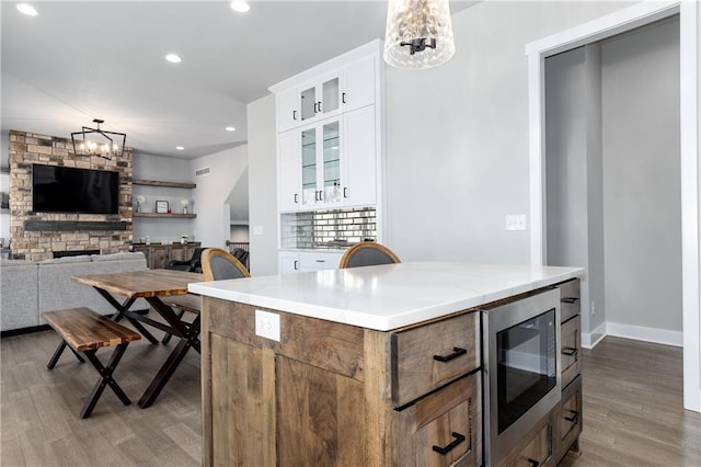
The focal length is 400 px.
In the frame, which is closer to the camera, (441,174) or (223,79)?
(441,174)

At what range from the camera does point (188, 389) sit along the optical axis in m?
2.67

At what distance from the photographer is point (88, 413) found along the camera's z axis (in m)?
2.27

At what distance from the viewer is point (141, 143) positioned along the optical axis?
7.82m

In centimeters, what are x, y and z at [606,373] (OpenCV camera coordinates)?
(184, 100, 286)

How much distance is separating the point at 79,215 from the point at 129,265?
12.4ft

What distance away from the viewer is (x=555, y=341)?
1.49 m

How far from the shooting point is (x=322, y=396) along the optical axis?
992mm

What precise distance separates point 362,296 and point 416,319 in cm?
22

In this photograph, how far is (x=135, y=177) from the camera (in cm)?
864

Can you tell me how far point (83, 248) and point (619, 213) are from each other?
27.9 feet

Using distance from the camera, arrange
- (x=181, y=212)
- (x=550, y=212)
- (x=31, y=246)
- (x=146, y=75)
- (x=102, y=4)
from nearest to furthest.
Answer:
(x=102, y=4) < (x=550, y=212) < (x=146, y=75) < (x=31, y=246) < (x=181, y=212)

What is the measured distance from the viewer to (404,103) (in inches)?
142

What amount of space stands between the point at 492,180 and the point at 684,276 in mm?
1295

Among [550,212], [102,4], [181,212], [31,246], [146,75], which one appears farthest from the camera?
[181,212]

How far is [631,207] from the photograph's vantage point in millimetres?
3730

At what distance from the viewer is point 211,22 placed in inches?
132

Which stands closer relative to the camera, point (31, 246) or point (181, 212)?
point (31, 246)

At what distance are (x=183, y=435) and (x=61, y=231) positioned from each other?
6.95 meters

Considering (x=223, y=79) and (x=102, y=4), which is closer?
(x=102, y=4)

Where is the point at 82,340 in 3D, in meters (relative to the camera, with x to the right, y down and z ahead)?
(-1.57, 0.63, 2.33)

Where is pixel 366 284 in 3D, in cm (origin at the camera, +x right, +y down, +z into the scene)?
(5, 17, 131)

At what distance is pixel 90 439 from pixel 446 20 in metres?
2.66
